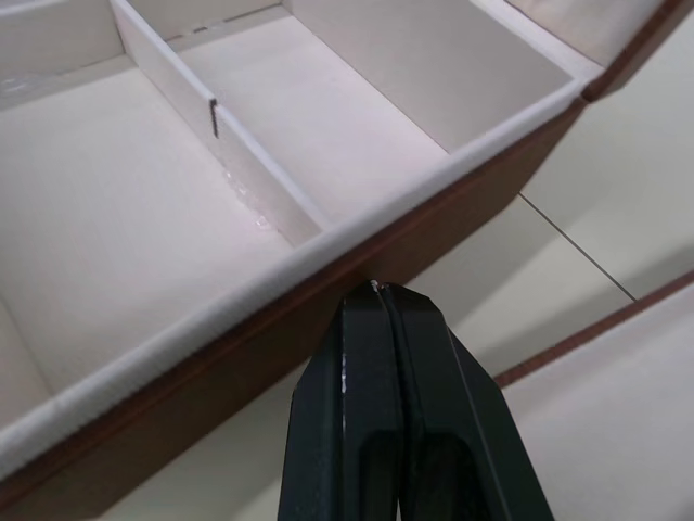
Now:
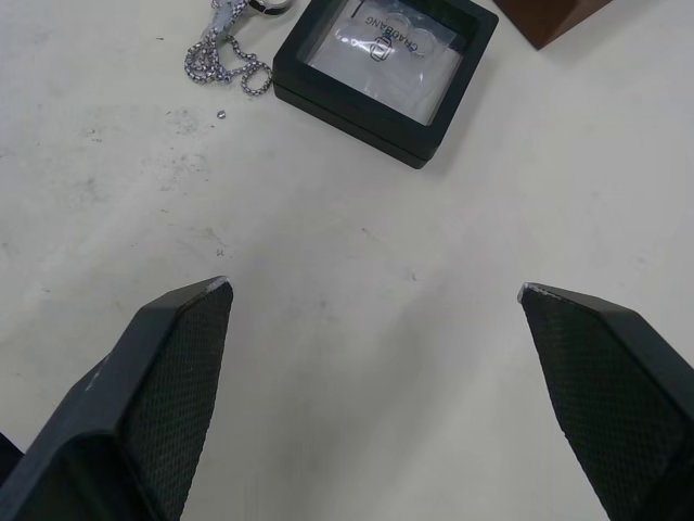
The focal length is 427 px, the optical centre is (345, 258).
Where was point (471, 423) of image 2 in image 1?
out of view
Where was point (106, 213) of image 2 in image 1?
out of view
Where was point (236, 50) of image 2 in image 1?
out of view
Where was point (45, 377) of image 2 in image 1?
out of view
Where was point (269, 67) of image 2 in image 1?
out of view
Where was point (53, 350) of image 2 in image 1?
out of view
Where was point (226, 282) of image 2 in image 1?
on the gripper
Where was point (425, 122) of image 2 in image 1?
out of view
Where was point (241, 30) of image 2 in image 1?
out of view
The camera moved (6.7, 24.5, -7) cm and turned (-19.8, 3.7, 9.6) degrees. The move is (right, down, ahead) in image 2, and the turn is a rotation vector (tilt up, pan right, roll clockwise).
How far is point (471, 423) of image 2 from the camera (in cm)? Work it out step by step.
Same point in image 1: out of view, so can't triangulate
Estimated depth ≈ 14.2 cm
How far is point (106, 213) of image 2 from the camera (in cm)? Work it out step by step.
Same point in image 1: out of view, so can't triangulate
Estimated depth ≈ 14.4 cm
